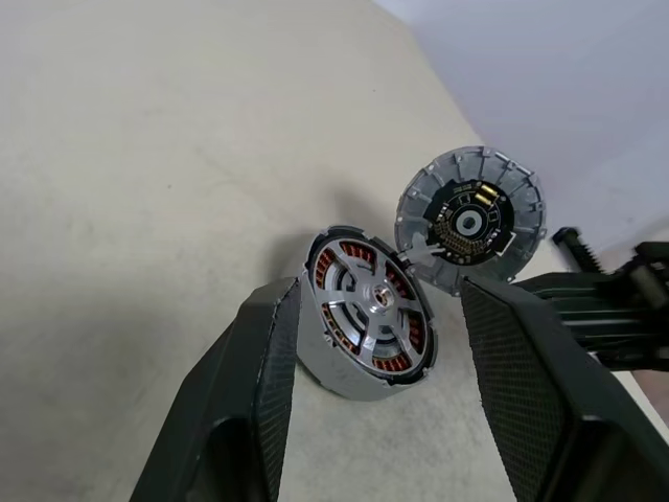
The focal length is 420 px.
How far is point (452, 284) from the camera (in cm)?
24.4
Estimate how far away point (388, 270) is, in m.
0.23
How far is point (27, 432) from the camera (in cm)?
11.1
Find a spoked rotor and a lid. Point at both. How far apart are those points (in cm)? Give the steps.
Spoked rotor: at (373, 304), depth ≈ 21.0 cm
Lid: at (471, 213), depth ≈ 23.1 cm
Difference in the image plane ≈ 7.5 cm
Depth difference = 23.1 − 21.0 = 2.1 cm
Distance = √(difference in the image plane² + depth difference²) = √(7.5² + 2.1²) = 7.8 cm
